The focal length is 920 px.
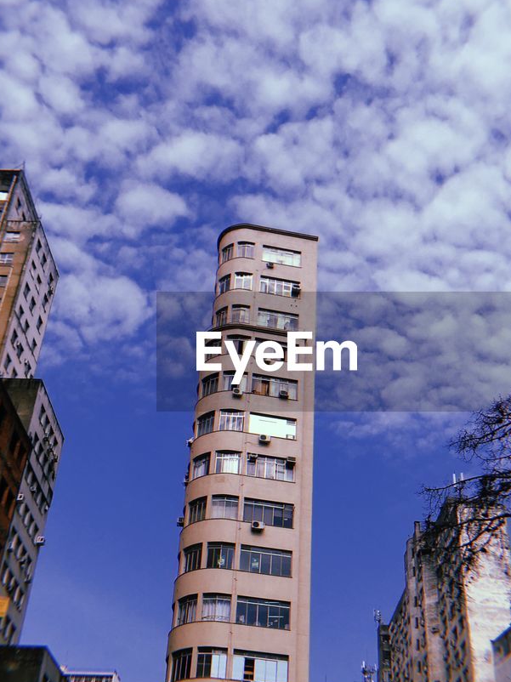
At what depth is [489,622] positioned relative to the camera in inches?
3078

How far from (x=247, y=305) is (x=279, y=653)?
2217cm

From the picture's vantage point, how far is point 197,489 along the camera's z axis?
5270 centimetres

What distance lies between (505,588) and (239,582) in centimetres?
3719

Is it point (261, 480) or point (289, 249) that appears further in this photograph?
point (289, 249)

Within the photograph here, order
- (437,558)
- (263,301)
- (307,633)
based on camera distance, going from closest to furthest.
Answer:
(437,558) → (307,633) → (263,301)

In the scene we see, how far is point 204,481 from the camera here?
172 ft

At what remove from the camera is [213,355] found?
57.5m

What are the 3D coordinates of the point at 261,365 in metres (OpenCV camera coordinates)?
(0.38, 1.52, 57.09)

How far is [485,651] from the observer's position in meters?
76.6

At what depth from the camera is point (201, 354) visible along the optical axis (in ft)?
190

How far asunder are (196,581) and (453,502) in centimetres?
3984

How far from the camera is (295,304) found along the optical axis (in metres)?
60.7

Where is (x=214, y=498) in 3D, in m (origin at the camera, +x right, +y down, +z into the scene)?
(-2.29, 8.89, 51.73)

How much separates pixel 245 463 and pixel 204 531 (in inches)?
189

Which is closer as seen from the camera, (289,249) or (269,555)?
(269,555)

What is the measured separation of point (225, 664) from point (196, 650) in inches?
64.8

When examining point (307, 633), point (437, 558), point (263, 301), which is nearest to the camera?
point (437, 558)

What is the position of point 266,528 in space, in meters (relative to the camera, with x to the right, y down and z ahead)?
(0.62, 10.47, 51.17)

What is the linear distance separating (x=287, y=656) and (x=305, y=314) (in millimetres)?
22303

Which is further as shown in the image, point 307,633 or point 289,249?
point 289,249

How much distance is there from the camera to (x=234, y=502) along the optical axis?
2033 inches

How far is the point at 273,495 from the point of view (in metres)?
52.5
